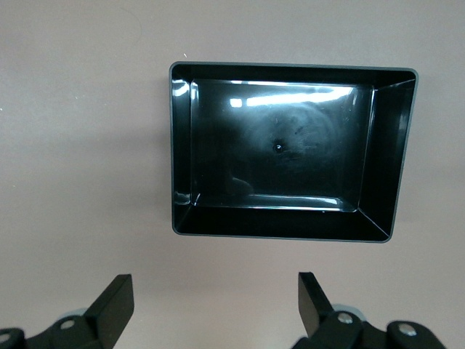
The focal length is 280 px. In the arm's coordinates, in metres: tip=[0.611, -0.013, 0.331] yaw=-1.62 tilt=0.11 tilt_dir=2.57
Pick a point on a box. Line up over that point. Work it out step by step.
Box: at (385, 145)
Spot straight below the gripper: (236, 169)
Error right in the image ≈ 0.230 m
Error up in the image ≈ 0.046 m
Image right, in the arm's axes = (cos(yaw), sin(yaw)) = (cos(-1.62), sin(-1.62)) = (-0.049, -0.999)
Image up, in the arm's axes = (-sin(yaw), cos(yaw)) = (0.999, -0.049)
Move = error right * image right + error up * image up = 0.230 * (-0.049, -0.999) + 0.046 * (0.999, -0.049) = (0.035, -0.232) m
New position = tip + move = (0.611, -0.013) + (0.035, -0.232) = (0.646, -0.245) m
Distance to move = sqrt(0.035^2 + (-0.232)^2) = 0.235 m
Lined up before the move (within 0.02 m)? 0.235 >= 0.02, so no
